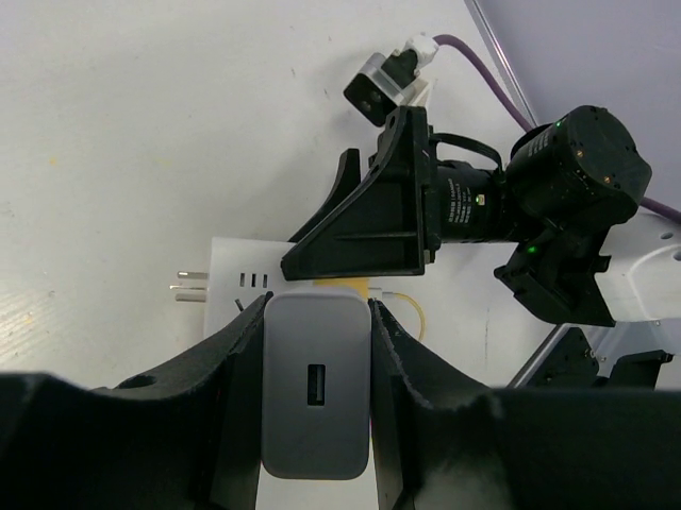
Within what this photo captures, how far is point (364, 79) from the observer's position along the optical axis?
11.72 inches

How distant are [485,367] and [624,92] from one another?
1.276ft

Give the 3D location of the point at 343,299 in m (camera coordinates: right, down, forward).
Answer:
(0.001, 0.012, 0.122)

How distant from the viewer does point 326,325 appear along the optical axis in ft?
0.40

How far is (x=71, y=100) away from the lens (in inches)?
11.64

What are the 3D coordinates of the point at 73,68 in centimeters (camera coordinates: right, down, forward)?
(-19.2, -13.8, 29.9)

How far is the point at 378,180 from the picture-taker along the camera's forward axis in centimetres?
24.4

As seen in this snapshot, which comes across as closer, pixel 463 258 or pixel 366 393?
pixel 366 393

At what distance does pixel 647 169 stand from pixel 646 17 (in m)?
0.35

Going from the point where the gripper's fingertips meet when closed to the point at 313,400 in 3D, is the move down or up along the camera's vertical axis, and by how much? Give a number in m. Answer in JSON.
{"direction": "down", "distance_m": 0.022}

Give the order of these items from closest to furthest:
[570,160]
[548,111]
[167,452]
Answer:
[167,452] → [570,160] → [548,111]

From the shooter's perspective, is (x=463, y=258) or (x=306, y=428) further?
(x=463, y=258)

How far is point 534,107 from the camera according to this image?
0.60 m

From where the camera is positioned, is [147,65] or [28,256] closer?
[28,256]

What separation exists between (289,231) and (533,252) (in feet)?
0.64

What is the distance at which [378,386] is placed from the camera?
0.335 ft

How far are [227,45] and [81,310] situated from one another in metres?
0.25

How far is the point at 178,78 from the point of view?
33.5 centimetres

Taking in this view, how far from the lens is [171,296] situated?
310mm

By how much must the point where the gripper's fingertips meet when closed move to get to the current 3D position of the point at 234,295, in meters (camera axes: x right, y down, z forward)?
(-0.053, 0.004, 0.085)

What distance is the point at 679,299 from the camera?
256mm

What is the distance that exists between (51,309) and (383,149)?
24.0 cm

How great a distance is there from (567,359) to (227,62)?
0.51m

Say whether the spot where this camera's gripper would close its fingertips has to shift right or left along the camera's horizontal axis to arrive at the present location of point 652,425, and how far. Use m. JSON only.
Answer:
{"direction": "right", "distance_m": 0.030}

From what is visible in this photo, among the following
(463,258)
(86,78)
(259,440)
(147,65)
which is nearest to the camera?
(259,440)

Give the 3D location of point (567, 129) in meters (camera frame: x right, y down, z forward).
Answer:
(0.133, -0.075, 0.240)

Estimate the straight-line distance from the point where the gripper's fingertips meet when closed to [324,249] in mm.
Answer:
89
